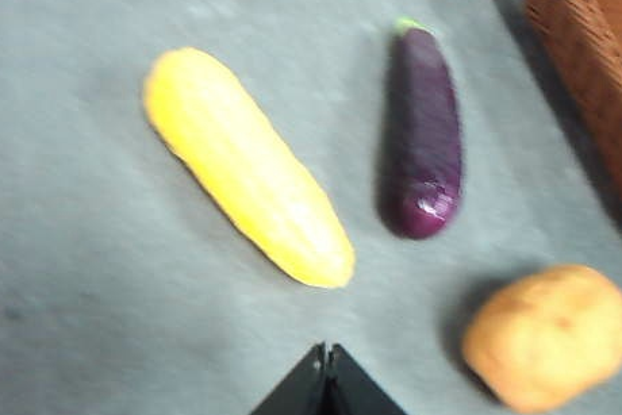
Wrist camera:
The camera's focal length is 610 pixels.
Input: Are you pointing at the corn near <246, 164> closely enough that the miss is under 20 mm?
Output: no
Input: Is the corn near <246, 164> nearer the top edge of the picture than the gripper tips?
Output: yes
